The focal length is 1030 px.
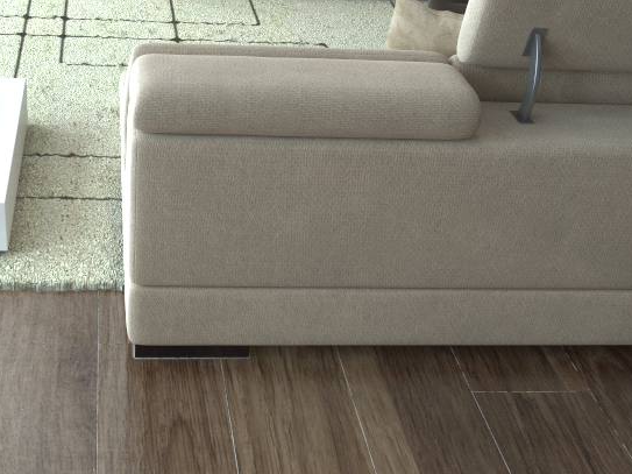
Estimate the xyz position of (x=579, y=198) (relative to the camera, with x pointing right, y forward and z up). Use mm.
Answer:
(597, 2441, 85)

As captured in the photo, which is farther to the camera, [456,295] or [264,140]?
[456,295]

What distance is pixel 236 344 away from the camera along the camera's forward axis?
249 cm

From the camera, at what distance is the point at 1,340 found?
2475mm

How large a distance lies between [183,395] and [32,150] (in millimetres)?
1352

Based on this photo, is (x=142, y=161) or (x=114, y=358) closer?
(x=142, y=161)

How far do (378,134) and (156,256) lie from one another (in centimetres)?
56

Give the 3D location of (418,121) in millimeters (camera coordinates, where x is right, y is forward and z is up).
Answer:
(217, 2273, 245)

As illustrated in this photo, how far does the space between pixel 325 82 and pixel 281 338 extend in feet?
2.07

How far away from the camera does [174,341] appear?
8.04 feet

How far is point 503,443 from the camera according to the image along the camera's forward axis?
2366mm

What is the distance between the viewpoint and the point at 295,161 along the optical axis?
2269 millimetres

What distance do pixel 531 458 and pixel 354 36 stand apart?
277 cm

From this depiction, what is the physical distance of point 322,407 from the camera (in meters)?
2.40

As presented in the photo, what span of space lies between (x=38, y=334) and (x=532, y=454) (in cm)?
121

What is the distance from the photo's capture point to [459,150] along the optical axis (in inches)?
91.8

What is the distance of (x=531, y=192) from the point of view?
7.91 feet

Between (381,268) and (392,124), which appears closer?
(392,124)

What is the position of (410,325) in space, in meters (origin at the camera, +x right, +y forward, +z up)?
(0.23, 2.54, -0.22)

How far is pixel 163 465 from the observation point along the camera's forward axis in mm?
2158

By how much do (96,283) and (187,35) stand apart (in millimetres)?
2044
